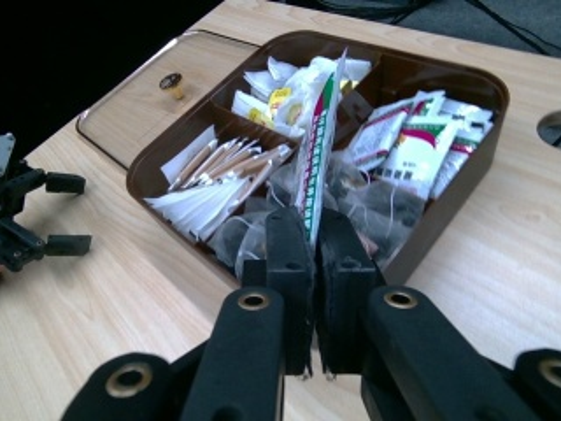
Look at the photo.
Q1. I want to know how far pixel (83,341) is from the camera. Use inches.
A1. 13.2 in.

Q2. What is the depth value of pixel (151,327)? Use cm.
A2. 32.5 cm.

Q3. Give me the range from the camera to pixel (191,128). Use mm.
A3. 382 mm.

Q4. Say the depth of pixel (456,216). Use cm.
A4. 30.9 cm.

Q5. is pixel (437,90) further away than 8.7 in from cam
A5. Yes.

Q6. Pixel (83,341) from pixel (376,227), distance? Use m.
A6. 0.272 m.

